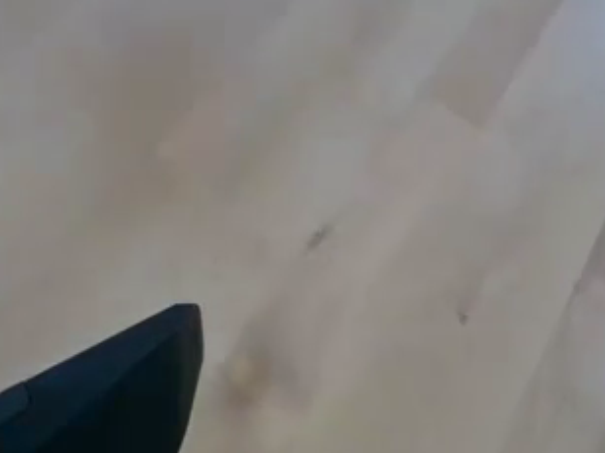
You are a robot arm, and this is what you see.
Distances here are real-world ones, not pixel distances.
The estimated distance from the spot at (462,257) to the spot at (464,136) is 7.9 cm.
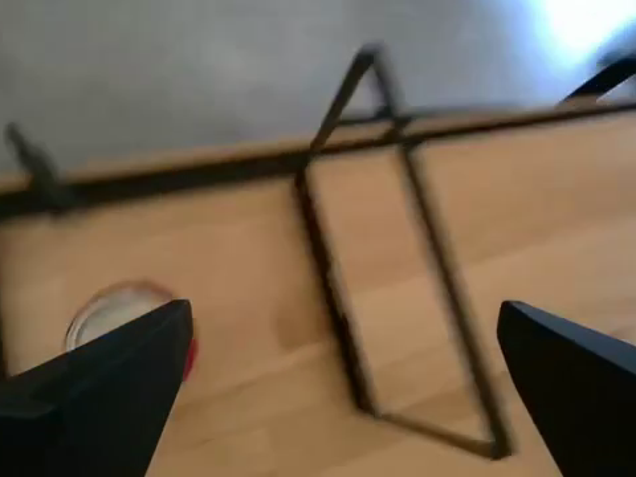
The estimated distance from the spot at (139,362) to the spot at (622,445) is 8.4 cm.
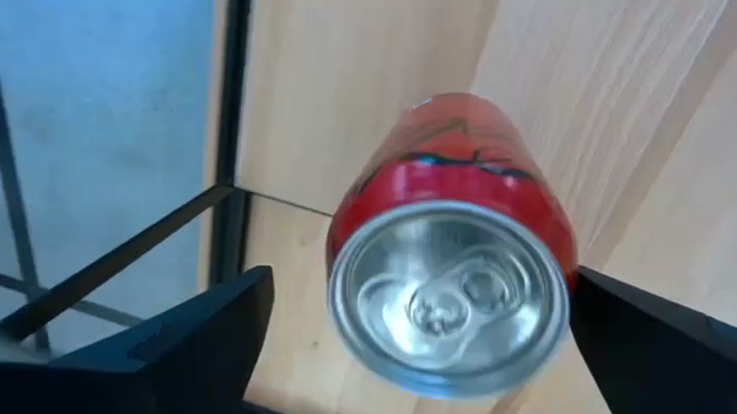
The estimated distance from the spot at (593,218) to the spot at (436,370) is 14.7 cm.
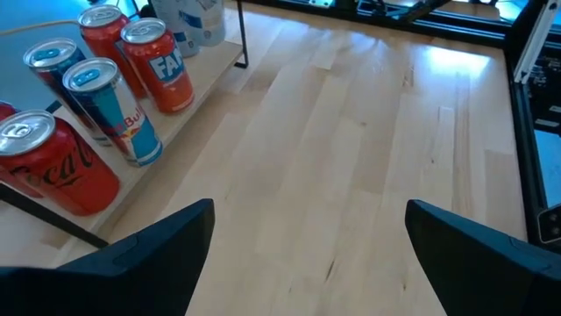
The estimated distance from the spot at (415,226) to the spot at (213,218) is 7.4 cm.
